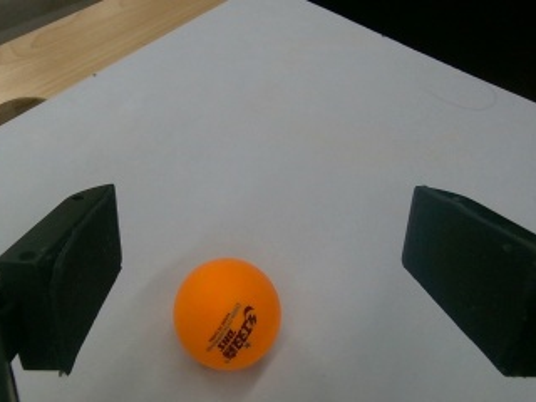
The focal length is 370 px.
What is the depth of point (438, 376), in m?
0.150
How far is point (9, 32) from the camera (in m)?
1.375
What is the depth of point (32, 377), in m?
0.136
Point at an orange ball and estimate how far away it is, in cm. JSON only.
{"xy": [228, 307], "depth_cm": 12.1}
